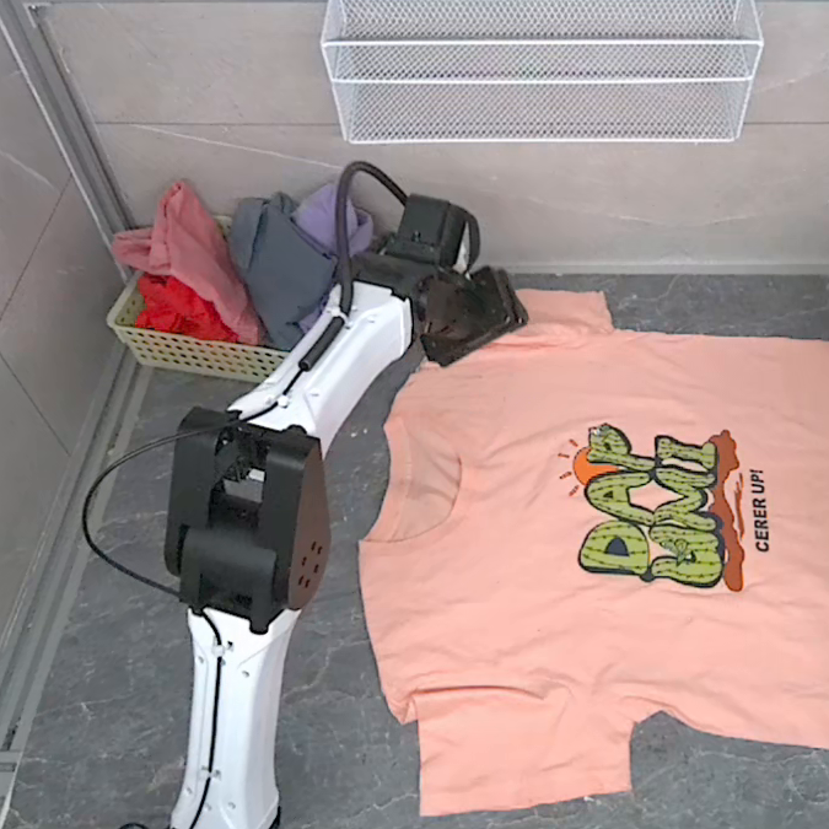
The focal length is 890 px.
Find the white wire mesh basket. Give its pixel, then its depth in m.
(409, 73), 0.897 m
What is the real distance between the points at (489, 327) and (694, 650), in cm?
38.8
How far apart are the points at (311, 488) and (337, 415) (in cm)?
7.6
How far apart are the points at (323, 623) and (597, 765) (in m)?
0.305
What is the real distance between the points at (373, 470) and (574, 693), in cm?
33.9
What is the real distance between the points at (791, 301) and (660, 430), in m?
0.286
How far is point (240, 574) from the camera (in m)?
0.584
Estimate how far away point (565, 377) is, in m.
1.120
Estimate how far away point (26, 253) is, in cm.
101.3
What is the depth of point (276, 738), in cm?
84.3
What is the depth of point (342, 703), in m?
0.866
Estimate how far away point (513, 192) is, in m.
1.167
